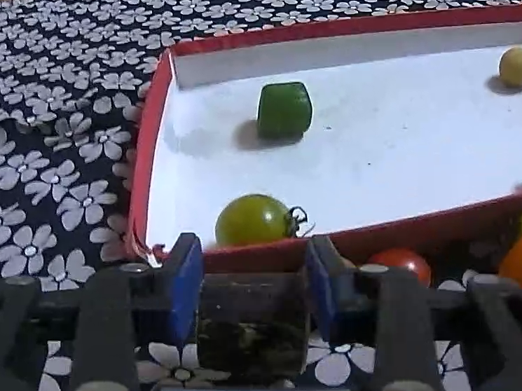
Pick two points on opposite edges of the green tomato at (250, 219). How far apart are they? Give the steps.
True size ≈ 3.1 cm
Edges: (215, 224), (288, 215)
Size in pixels = sqrt((288 - 215)^2 + (224 - 215)^2) = 74 px
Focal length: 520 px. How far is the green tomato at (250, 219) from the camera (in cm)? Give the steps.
Distance from the camera = focal length * true size / size in pixels = 520 * 3.1 / 74 = 21.8 cm
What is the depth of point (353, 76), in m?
0.362
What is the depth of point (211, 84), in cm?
36.7
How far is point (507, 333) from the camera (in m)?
0.071
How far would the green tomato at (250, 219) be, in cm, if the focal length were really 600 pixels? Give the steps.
Distance from the camera = focal length * true size / size in pixels = 600 * 3.1 / 74 = 25.1 cm
